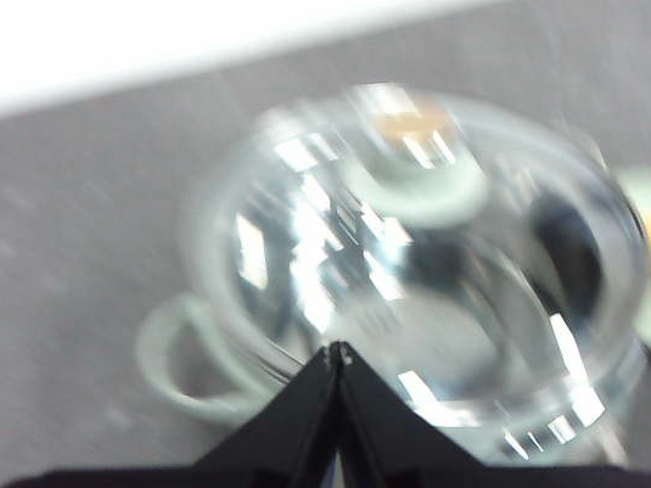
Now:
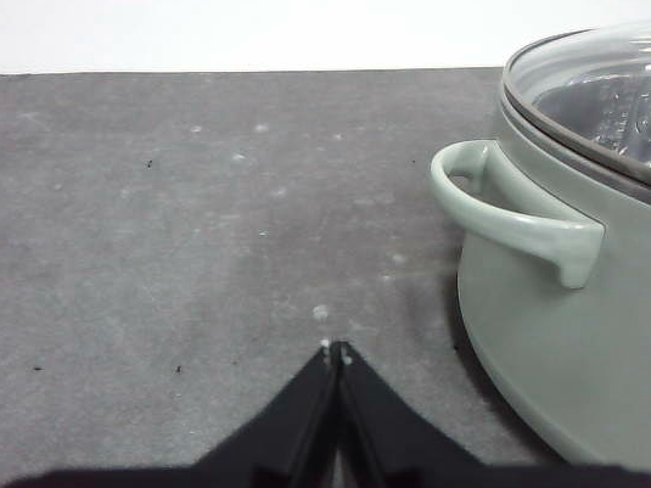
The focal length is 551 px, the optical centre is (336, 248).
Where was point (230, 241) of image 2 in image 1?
[19, 362]
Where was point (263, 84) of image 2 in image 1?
[17, 139]
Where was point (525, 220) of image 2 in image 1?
[209, 403]
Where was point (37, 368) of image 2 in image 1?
out of view
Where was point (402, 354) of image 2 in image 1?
[190, 437]
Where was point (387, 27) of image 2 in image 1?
[132, 50]
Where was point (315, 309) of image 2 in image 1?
[111, 416]
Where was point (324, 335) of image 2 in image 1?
[122, 440]
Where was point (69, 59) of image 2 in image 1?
out of view
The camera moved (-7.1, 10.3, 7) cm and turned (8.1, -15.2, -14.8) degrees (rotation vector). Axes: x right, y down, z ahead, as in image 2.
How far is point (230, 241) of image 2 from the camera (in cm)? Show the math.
Same point in image 1: (19, 362)
Lens distortion: small
With the camera's turn undone = (19, 362) rotated by (-8.1, 15.2, 14.8) degrees = (159, 367)
Parallax in y = 367 − 241 = 126 px
Pixels from centre = 367 − 248 = 119 px
Depth = (focal length × move down − pixels from centre × move ahead) / parallax = (551 × 10.3 − 119 × 7) / 126 = (5675.3 − 833) / 126 = 4842.3 / 126 = 38.4 cm
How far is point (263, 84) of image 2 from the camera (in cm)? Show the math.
Same point in image 1: (17, 139)
Lens distortion: small
With the camera's turn undone = (17, 139) rotated by (-8.1, 15.2, 14.8) degrees = (217, 174)
Parallax in y = 174 − 84 = 90 px
Pixels from centre = 174 − 248 = -74 px
Depth = (focal length × move down − pixels from centre × move ahead) / parallax = (551 × 10.3 − (-74) × 7) / 90 = (5675.3 − (-518)) / 90 = 6193.3 / 90 = 68.8 cm
